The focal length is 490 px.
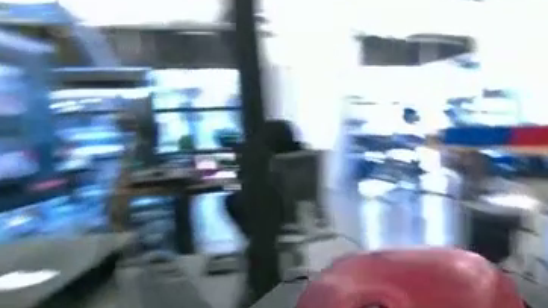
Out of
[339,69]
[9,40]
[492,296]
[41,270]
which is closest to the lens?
[492,296]

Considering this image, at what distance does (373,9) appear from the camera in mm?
4229

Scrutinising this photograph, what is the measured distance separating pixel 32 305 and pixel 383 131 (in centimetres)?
382.9

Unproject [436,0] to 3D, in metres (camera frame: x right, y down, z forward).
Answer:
(1.397, -1.312, 4.166)

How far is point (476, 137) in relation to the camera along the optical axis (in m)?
3.266

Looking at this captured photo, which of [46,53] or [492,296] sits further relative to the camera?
[46,53]

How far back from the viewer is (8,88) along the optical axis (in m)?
1.297

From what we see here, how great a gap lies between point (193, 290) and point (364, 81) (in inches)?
142.16

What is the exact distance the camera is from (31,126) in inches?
53.17

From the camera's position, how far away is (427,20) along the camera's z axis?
421.1 cm

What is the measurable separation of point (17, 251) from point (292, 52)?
3333 mm

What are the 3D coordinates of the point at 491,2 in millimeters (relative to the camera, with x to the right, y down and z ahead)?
(1822, -1281, 4005)

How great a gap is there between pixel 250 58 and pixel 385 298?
17.76 inches

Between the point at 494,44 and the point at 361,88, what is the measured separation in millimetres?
1209

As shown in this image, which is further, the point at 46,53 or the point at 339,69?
the point at 339,69

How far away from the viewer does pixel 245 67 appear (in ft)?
1.676

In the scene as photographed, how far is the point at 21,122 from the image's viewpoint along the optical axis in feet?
4.334

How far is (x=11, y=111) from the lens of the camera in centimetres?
129.0

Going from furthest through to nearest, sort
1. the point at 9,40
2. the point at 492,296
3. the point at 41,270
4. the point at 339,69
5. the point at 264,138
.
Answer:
the point at 339,69 > the point at 9,40 > the point at 41,270 > the point at 264,138 > the point at 492,296

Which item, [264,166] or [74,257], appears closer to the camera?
[264,166]

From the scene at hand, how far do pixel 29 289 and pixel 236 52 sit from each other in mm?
761

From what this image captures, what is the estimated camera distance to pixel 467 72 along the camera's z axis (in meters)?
4.227

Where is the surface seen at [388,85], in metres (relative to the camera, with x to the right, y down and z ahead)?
(1.039, -0.616, 4.410)
